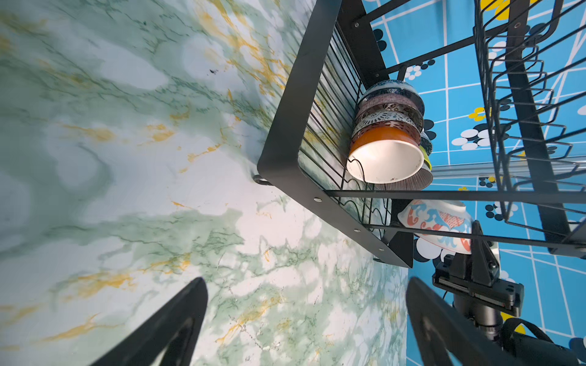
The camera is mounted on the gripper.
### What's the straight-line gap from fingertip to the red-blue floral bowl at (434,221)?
11.7 inches

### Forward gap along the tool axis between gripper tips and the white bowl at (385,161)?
11.0 inches

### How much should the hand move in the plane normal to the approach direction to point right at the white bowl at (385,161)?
6.0 inches right / 2.5 inches down

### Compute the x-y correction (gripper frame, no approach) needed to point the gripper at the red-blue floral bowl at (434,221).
7.9 inches right / 4.6 inches down

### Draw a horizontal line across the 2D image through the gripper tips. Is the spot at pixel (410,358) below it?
yes

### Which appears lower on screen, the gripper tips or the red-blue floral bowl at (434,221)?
the gripper tips

